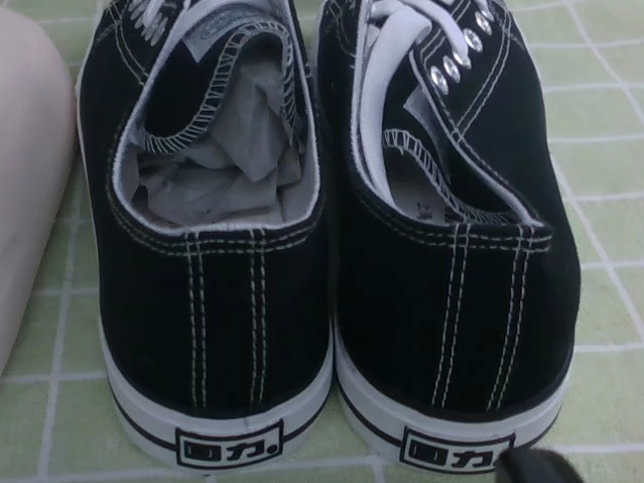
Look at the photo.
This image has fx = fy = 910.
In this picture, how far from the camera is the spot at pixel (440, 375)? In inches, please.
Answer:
9.2
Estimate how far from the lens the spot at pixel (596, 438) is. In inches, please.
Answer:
10.6
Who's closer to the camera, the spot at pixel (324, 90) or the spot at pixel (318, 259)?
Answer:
spot at pixel (318, 259)
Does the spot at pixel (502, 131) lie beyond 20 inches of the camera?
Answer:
No
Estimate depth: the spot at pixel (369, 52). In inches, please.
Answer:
10.3
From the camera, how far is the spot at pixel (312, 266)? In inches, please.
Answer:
9.1
